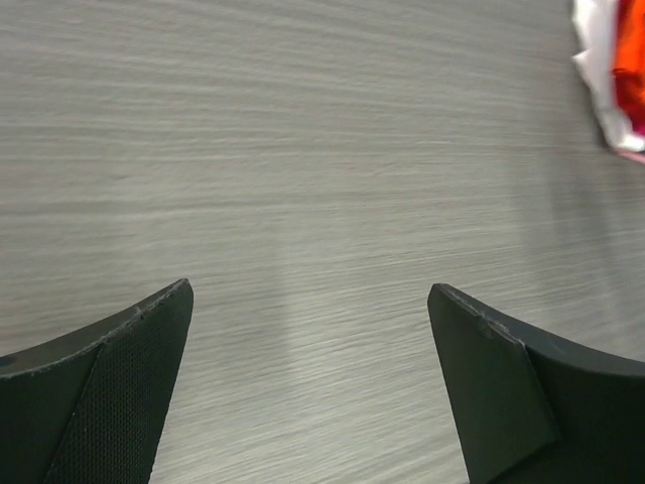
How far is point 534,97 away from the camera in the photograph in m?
0.438

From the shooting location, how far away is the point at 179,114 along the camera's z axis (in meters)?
0.261

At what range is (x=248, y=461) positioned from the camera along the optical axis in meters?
0.239

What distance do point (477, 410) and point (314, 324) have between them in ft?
0.564

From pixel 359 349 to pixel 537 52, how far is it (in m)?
0.413

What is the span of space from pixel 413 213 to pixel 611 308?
27.1 centimetres

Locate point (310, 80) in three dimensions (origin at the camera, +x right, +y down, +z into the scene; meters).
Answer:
(-0.010, -0.130, 0.312)

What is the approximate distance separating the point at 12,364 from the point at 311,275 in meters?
0.212

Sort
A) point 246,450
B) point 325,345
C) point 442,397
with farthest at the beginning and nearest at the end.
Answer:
point 442,397
point 325,345
point 246,450

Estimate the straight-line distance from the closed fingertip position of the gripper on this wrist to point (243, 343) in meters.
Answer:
0.120

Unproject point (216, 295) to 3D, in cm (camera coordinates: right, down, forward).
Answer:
(-6.7, 3.2, 24.9)

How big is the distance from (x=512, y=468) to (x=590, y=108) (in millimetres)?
535

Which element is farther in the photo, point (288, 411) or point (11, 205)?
point (288, 411)

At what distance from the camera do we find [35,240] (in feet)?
0.700

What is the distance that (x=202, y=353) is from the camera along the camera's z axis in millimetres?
239

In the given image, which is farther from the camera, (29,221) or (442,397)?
(442,397)

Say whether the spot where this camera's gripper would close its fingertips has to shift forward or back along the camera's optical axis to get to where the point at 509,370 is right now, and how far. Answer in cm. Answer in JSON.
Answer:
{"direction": "back", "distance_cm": 5.8}

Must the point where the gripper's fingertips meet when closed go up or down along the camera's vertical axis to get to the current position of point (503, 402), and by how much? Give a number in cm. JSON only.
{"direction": "down", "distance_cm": 2.0}

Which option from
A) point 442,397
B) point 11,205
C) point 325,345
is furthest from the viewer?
point 442,397

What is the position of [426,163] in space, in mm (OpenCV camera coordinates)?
(91, -71, 348)

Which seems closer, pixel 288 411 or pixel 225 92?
pixel 288 411

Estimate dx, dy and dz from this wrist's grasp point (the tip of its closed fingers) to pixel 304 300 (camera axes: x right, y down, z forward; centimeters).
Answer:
(-0.9, 2.1, 12.5)

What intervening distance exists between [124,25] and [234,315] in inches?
7.96

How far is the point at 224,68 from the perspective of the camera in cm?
28.1

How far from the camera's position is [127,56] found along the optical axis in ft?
0.832

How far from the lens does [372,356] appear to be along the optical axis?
0.288 m

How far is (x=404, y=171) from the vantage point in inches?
13.18
